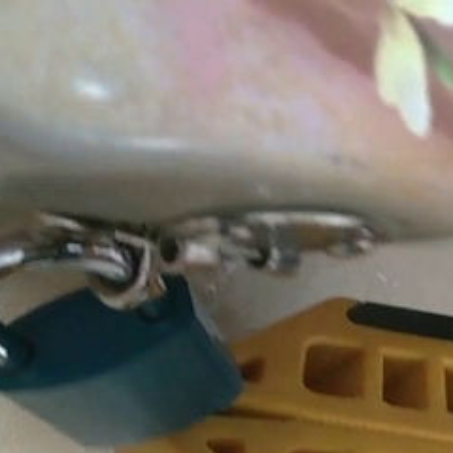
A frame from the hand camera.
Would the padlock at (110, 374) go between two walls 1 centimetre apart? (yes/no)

No.

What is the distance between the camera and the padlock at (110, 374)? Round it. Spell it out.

Eight centimetres.

